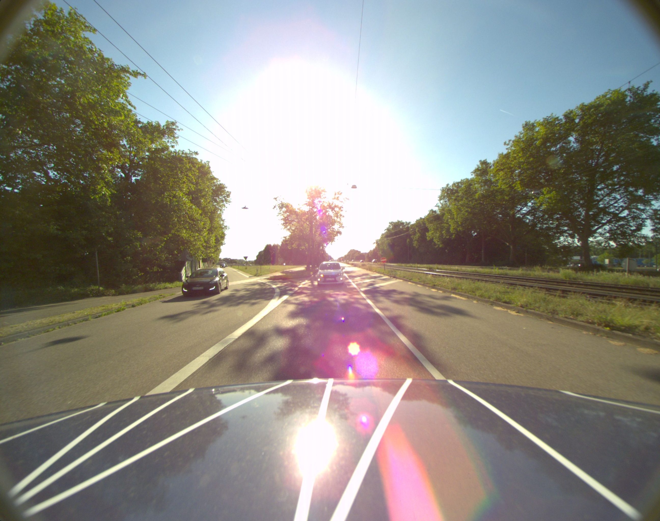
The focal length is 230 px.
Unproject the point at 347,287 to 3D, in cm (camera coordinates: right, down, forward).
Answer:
(103, 149, 1423)

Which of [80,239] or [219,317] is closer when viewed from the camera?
[219,317]

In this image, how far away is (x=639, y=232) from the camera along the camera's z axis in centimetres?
2533

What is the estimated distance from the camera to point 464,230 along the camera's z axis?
42715mm

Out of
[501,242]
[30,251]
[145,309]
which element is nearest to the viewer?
[145,309]

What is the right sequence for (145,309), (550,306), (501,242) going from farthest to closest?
(501,242) → (145,309) → (550,306)

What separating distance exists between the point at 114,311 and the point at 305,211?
22.3m

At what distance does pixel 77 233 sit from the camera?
12993 millimetres

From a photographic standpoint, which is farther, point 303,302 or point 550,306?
point 303,302

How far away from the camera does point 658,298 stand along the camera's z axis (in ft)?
28.5

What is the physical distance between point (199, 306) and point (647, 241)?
4708 centimetres

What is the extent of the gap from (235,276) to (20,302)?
23.1m

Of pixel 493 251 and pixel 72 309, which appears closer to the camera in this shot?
pixel 72 309

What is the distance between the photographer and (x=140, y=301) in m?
10.6

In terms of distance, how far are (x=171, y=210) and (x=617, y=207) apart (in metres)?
44.6

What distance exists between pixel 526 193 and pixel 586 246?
8.97 metres

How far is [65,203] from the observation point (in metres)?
15.9

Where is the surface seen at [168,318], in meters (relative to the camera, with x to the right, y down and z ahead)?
(-5.32, 1.82, 7.56)

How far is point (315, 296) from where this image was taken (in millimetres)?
10937

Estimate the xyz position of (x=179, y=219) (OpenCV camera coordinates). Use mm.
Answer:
(-14964, -4257, 22867)

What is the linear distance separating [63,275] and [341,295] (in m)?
15.4

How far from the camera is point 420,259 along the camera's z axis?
73354mm

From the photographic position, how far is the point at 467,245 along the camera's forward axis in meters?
50.6
